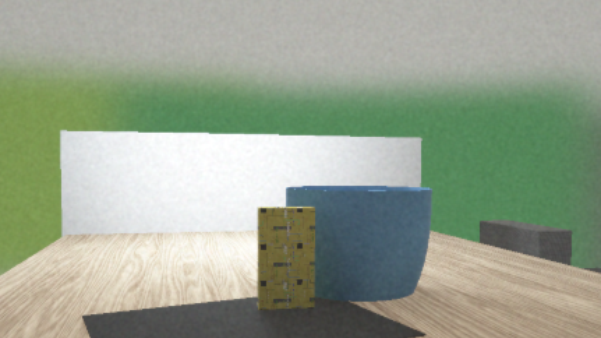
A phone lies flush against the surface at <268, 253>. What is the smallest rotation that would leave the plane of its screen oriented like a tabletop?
Approximately 90 deg

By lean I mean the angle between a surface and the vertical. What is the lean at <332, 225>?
Approximately 3 deg

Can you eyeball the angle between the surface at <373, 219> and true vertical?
Approximately 2 deg

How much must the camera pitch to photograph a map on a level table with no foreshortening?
Approximately 90 deg

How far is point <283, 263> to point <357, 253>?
Approximately 0.116m

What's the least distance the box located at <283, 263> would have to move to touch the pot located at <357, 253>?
Approximately 0.016m

